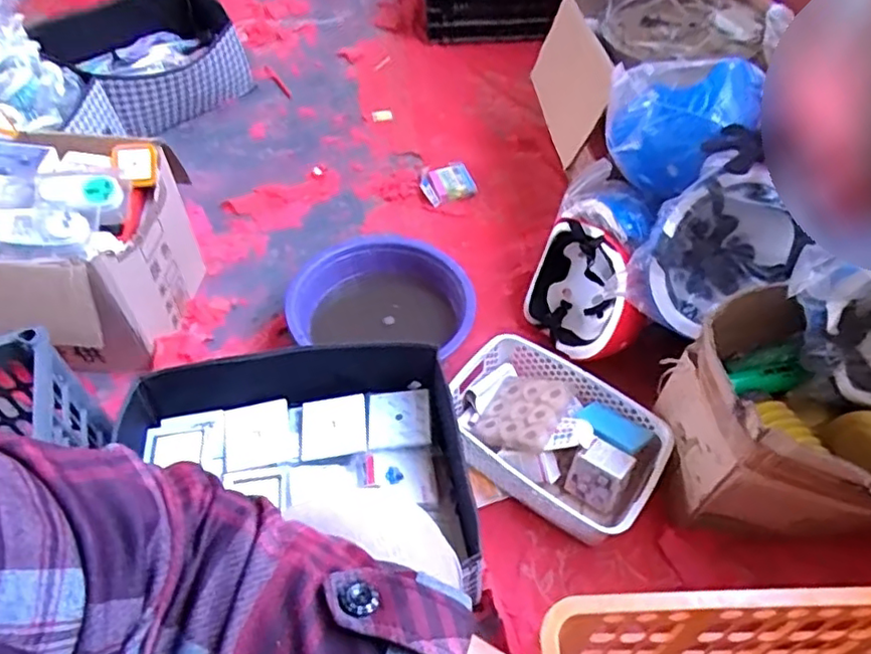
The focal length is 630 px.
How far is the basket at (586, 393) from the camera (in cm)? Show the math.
Edges: (455, 374), (651, 496)
True size ≈ 32.6 cm
Apparent size = √((651 - 455)² + (496 - 374)²) = 231 px
Depth = focal length · true size / apparent size = 630 · 32.6 / 231 = 88.9 cm
